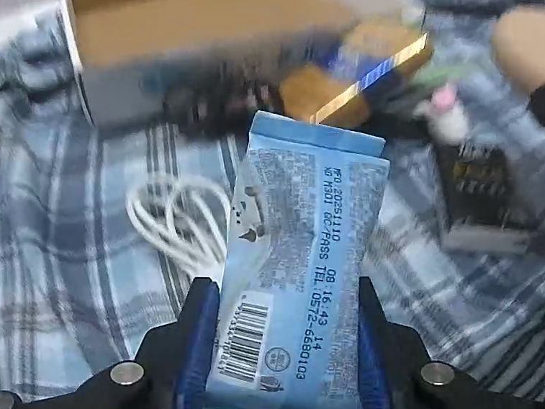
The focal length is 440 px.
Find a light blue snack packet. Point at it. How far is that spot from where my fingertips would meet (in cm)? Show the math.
Where the fingertips would meet: pixel (280, 290), depth ≈ 13.1 cm
Light blue snack packet: pixel (311, 184), depth ≈ 11.6 cm
Ahead = object depth − fingertip depth = 11.6 − 13.1 = -1.5 cm
Right of the fingertips ≈ 0.8 cm
Down from the fingertips ≈ -3.2 cm
Distance = √(ahead² + right² + down²) = √((-1.5)² + 0.8² + (-3.2)²) = 3.6 cm
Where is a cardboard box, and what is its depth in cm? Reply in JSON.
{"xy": [147, 28], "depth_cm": 34.2}
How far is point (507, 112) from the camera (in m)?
0.302
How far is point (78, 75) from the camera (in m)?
0.228
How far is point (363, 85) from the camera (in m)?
0.228
